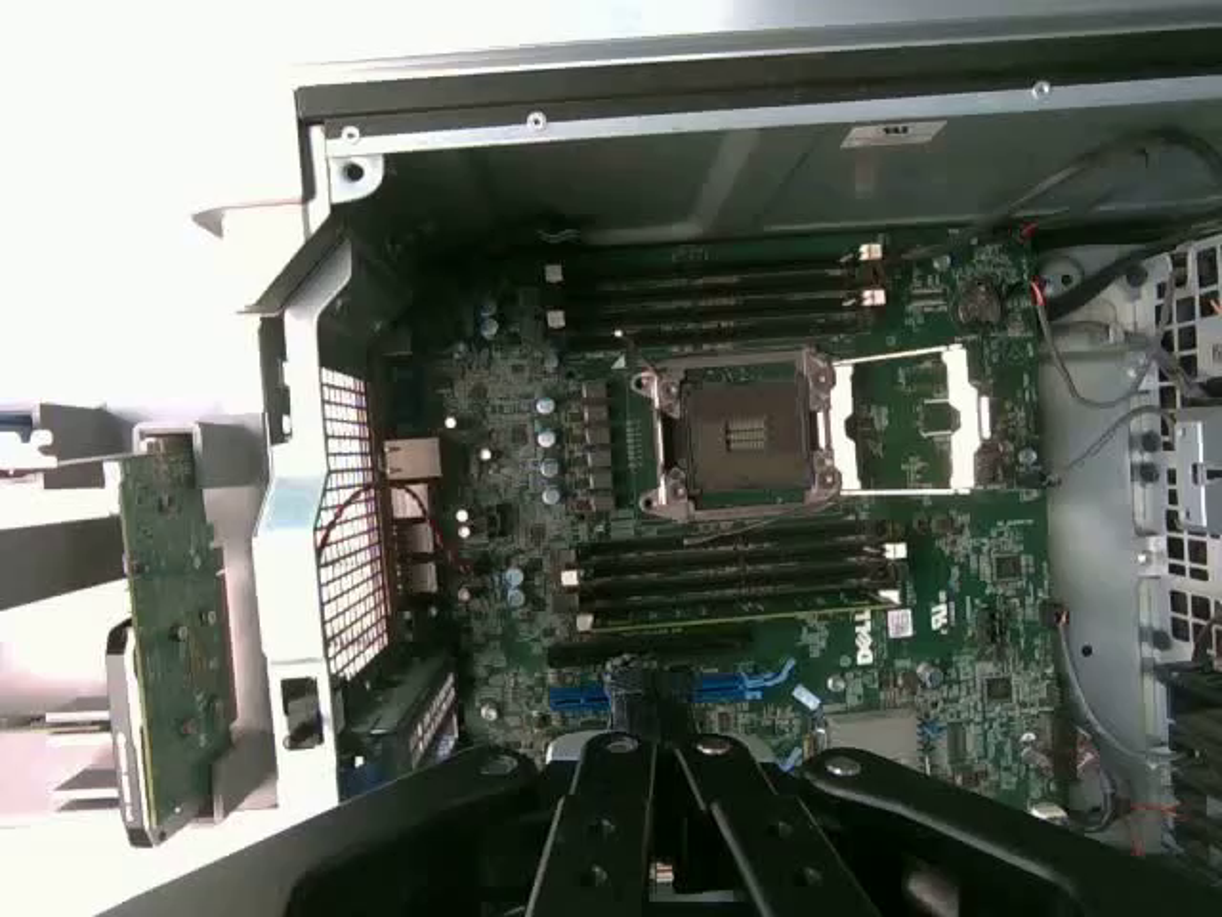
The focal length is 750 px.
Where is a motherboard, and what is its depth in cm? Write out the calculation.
Position in the image: (739, 467)
Edge pixels: (398, 543), (1045, 515)
Apparent size = √((1045 − 398)² + (543 − 515)²) = 648 px
Physical size ≈ 30.4 cm
Depth = focal length × physical size ÷ apparent size = 750 × 30.4 ÷ 648 = 35.2 cm
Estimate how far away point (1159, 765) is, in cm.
35.6
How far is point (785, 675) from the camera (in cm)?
34.3
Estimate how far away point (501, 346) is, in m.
0.350
